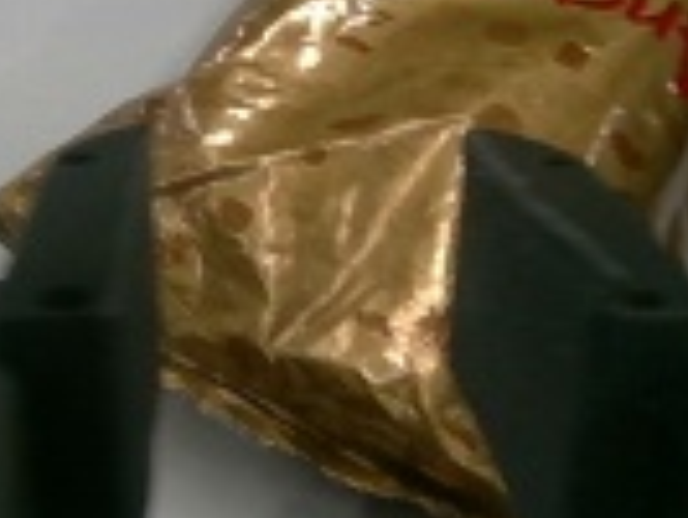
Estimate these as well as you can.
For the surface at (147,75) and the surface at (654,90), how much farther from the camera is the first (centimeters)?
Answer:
Approximately 3.3 cm
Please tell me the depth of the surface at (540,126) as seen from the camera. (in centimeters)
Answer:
Approximately 15.7 cm
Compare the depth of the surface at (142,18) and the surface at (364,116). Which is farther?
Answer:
The surface at (142,18)
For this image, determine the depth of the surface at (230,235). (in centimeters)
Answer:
Approximately 14.9 cm
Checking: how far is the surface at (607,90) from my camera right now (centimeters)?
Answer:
Approximately 16.3 cm
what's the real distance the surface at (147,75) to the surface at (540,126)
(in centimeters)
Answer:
Approximately 7.6 cm
